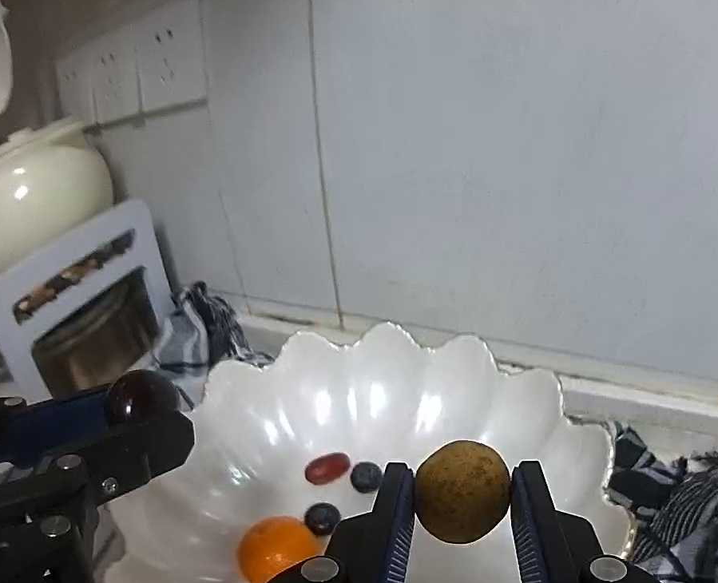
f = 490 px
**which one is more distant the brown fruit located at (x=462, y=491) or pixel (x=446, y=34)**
Pixel (x=446, y=34).

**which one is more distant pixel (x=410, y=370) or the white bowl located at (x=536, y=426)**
Pixel (x=410, y=370).

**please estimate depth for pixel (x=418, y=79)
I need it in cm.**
29 cm.

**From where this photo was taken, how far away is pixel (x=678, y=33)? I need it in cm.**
20 cm.

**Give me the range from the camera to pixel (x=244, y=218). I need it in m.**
0.41 m.

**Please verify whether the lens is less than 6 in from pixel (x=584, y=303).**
No.

